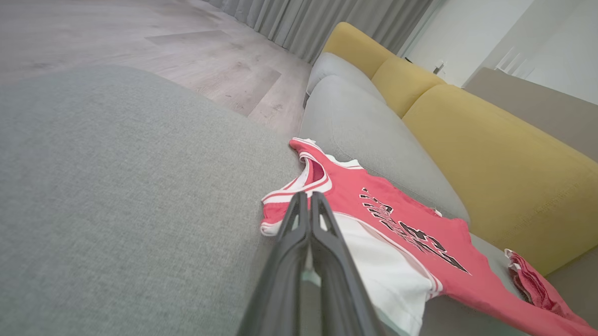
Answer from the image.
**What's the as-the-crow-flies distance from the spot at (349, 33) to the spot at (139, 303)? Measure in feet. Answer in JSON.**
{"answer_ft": 9.6}

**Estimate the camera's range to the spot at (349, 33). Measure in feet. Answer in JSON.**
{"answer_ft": 8.5}

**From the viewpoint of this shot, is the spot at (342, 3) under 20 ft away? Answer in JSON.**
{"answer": true}

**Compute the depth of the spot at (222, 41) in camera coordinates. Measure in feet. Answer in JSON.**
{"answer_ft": 7.1}

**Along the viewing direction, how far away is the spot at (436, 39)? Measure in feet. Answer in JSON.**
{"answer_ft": 8.2}

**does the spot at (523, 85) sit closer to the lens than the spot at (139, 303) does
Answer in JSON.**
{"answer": false}

